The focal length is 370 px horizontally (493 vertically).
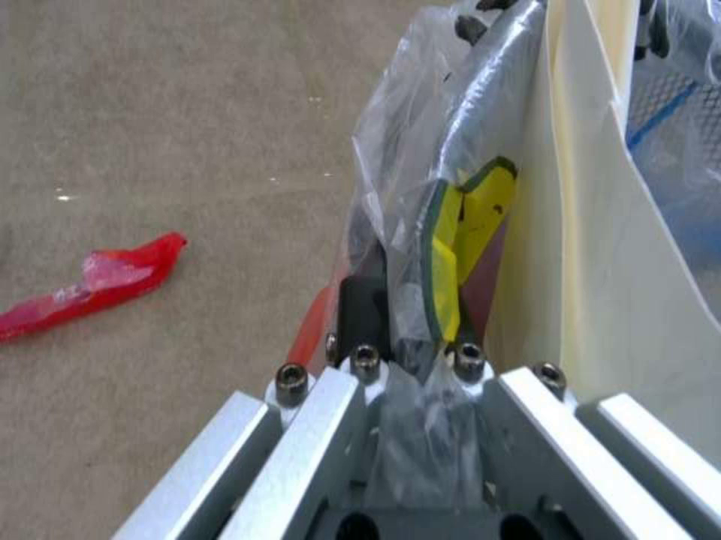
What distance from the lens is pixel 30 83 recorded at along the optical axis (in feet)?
2.04

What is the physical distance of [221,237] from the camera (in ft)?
1.90

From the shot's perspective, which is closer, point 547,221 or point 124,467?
point 547,221

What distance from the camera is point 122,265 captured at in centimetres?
48.4

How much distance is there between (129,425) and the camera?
43.0 cm

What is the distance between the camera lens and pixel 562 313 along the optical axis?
12.8 centimetres

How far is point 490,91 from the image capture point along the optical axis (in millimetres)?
127

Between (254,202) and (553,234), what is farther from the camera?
(254,202)

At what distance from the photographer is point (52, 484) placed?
38.7 cm

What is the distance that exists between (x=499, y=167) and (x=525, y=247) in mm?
25

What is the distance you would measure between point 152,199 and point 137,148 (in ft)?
0.31

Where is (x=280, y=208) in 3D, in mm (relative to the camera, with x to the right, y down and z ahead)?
(-137, -79, 636)

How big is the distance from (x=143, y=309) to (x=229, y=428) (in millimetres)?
493

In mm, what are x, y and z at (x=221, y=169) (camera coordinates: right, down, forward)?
(-243, -133, 647)

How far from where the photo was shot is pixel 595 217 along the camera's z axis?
0.409 ft

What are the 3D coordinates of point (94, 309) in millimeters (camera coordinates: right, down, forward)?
(-346, 39, 474)

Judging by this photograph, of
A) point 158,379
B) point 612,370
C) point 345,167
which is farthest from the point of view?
point 345,167

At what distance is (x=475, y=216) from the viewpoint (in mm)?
137

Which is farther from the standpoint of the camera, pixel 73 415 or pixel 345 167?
pixel 345 167

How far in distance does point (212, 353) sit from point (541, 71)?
469 mm

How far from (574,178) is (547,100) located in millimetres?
23

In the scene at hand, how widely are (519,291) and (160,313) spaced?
490mm

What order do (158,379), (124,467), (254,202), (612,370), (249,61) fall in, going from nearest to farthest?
(612,370) → (124,467) → (158,379) → (254,202) → (249,61)
